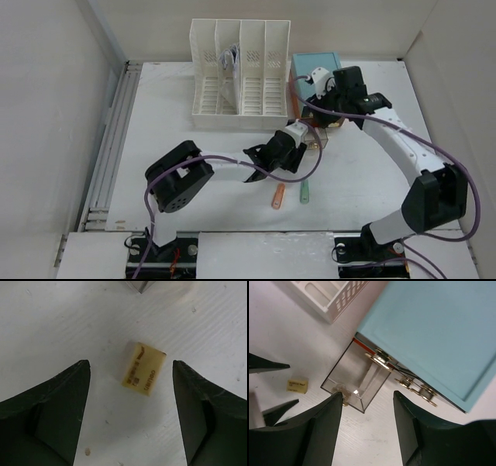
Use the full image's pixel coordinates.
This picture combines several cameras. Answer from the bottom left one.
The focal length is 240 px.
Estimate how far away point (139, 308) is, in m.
0.179
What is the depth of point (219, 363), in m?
0.183
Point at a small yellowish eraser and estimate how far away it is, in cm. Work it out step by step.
Position in the image: (145, 367)
Endpoints: (133, 390), (151, 347)
Span in pixels = √((151 − 133)² + (390 − 347)²) = 47 px
Physical span ≈ 3.2 cm
Depth = focal length × physical span ÷ span in pixels = 240 × 3.2 ÷ 47 = 16.3 cm
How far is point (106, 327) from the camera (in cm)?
17.5
